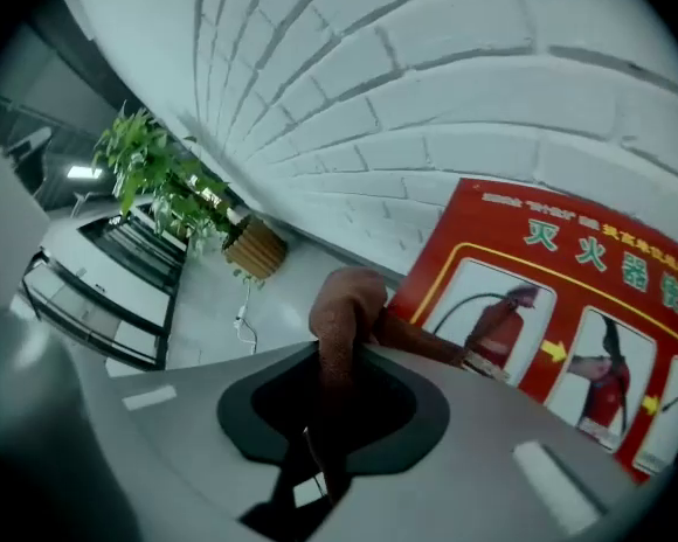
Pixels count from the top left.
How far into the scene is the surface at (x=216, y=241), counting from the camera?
1049 millimeters
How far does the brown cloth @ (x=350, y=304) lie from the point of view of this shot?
106 millimeters
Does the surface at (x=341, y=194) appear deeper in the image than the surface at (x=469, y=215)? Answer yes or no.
yes
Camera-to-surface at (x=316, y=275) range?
1013 millimeters
